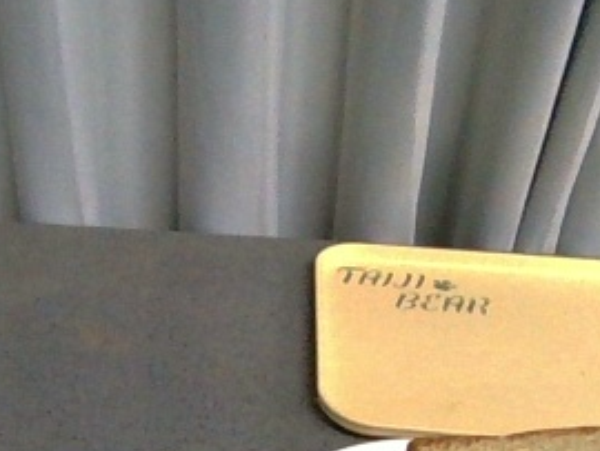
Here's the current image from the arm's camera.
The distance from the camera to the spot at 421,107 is 66.2 centimeters.
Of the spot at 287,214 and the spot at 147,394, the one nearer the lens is the spot at 147,394.
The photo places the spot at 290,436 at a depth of 49.0 centimeters.
